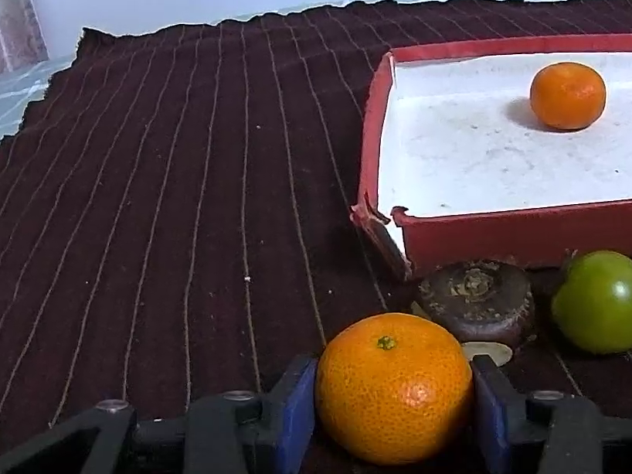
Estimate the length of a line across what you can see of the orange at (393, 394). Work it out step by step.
Real span ≈ 3.6 cm
Edges: (393, 313), (393, 464)
Span in the image = 464 - 313 = 151 px
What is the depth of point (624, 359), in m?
0.178
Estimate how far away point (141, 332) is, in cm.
21.1
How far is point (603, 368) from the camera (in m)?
0.175
